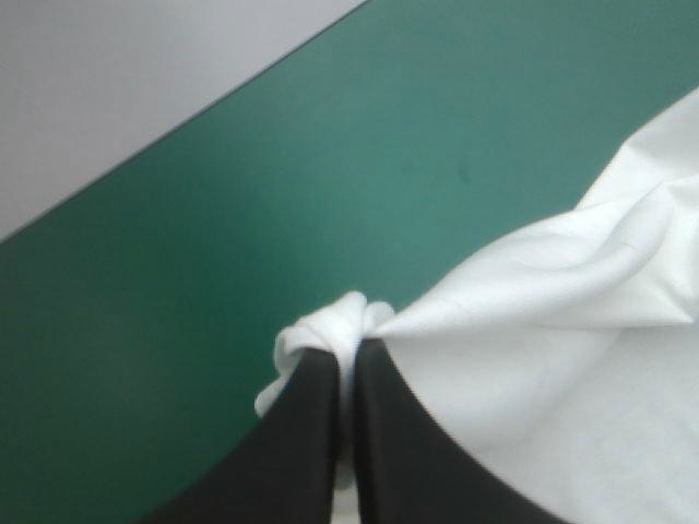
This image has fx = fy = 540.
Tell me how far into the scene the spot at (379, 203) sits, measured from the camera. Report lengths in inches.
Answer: 13.9
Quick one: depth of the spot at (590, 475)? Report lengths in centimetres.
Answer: 26.9
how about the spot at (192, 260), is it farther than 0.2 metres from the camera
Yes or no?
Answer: yes
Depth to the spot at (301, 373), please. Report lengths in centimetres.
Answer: 9.8
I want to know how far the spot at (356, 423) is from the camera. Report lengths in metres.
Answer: 0.101
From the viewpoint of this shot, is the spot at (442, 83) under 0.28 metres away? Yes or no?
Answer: no
